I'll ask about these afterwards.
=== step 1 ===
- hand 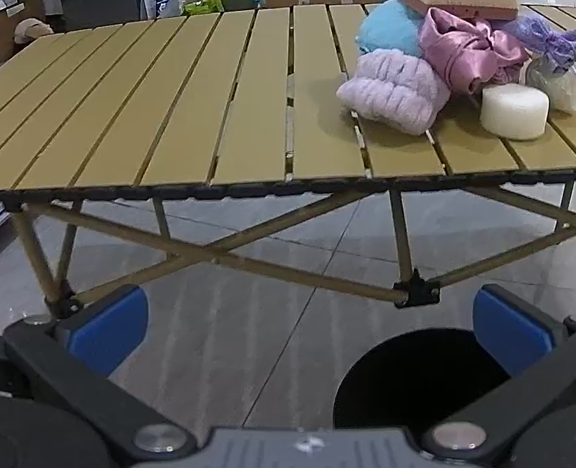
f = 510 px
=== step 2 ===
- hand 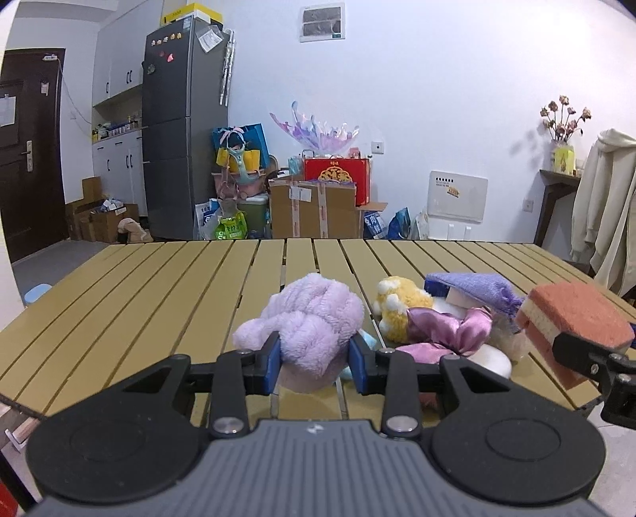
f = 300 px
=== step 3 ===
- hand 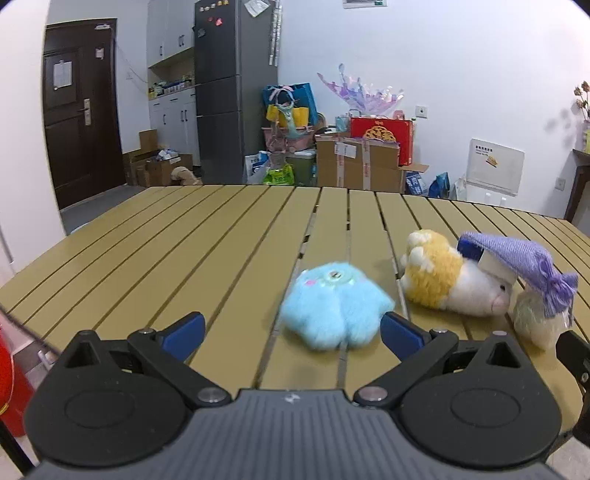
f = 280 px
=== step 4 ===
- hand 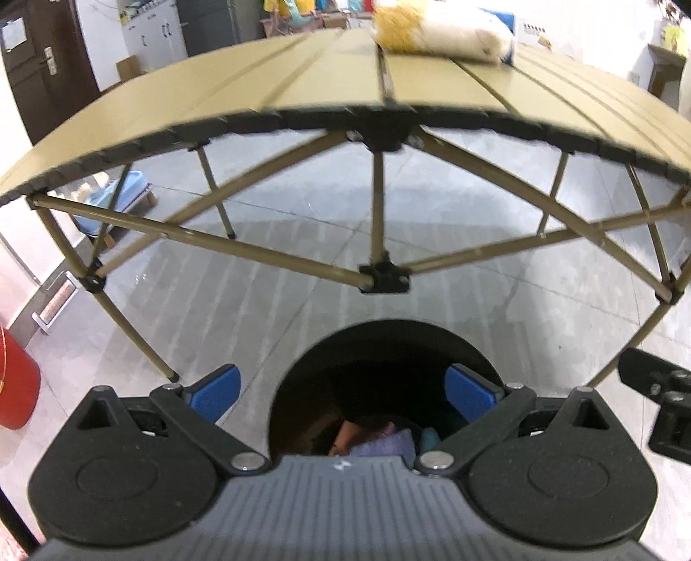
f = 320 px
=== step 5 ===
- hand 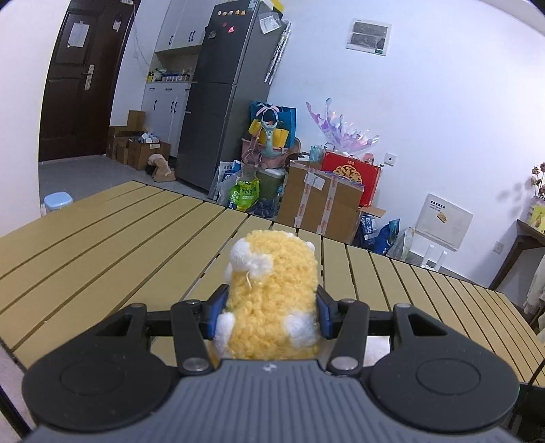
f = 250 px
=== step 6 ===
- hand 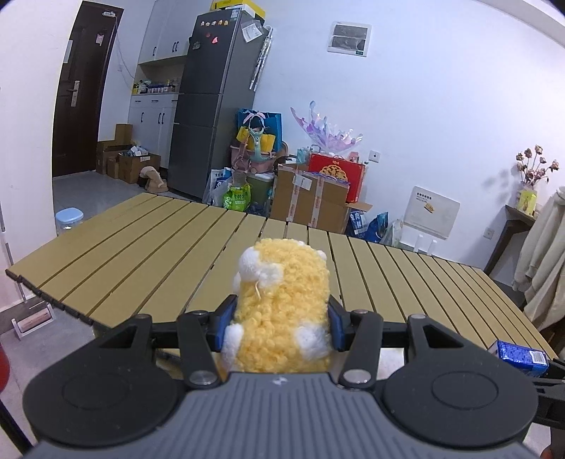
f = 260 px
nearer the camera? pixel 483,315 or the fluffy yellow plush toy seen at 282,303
The fluffy yellow plush toy seen at 282,303.
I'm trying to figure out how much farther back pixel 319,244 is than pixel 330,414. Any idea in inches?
24.5 inches.
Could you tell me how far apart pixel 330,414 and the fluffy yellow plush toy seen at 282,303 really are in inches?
2.8 inches.
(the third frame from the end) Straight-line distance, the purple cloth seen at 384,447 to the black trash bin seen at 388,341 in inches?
6.1 inches.
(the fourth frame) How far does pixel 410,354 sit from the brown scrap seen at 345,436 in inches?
8.2 inches.
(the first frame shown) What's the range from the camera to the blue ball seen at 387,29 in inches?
16.8 inches.
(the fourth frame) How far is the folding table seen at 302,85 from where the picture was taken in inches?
6.3 inches.
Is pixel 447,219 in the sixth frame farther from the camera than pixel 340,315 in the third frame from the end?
Yes.
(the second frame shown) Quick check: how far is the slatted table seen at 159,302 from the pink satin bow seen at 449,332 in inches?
15.2 inches.
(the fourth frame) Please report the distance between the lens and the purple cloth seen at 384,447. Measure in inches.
15.0 inches.
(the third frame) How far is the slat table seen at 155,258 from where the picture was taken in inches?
13.6 inches.
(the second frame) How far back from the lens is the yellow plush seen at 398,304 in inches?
12.0 inches.
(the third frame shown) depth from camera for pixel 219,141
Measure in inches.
82.7 inches.
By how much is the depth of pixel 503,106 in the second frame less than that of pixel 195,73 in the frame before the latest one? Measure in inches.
13.9 inches.
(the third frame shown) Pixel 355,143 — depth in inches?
57.5 inches.
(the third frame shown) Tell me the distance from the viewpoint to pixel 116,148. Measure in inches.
103.4 inches.
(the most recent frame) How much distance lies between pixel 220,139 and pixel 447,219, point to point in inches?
80.8 inches.
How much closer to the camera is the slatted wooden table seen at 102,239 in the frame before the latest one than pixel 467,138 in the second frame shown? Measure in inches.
55.9 inches.
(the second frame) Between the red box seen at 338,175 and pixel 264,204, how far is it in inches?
24.7 inches.
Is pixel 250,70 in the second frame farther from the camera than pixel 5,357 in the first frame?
Yes.
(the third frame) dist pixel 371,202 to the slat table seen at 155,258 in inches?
15.9 inches.
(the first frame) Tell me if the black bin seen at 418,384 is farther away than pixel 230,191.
Yes.
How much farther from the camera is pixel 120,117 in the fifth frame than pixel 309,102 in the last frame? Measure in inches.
18.5 inches.
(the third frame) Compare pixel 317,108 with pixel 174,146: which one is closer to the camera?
Pixel 317,108.
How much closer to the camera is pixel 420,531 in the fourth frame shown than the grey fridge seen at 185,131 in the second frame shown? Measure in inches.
69.4 inches.
